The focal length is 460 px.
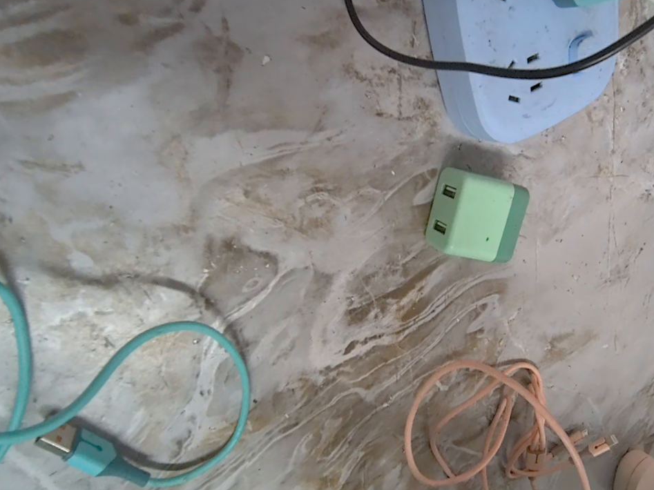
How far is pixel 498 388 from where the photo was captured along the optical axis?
0.308 metres

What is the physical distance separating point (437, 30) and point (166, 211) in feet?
0.452

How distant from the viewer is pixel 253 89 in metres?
0.200

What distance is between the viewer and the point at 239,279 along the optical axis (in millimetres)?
221

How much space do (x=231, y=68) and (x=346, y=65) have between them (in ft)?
0.160

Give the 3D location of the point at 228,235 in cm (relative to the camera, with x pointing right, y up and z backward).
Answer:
(-4.0, 0.3, -21.3)

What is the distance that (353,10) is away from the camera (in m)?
0.201

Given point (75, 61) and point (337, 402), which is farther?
point (337, 402)

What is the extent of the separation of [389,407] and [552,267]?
0.140 metres

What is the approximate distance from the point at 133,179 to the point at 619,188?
0.965 feet

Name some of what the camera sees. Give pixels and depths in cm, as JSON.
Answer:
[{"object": "power strip", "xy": [481, 16], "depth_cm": 19.1}]

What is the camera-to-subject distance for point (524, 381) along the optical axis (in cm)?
31.6

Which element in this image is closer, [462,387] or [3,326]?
[3,326]

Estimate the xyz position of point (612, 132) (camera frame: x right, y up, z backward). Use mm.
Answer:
(188, 69, -279)

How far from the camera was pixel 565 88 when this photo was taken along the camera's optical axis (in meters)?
0.217

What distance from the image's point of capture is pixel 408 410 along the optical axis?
28.4cm

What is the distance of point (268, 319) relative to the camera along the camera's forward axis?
0.760 feet
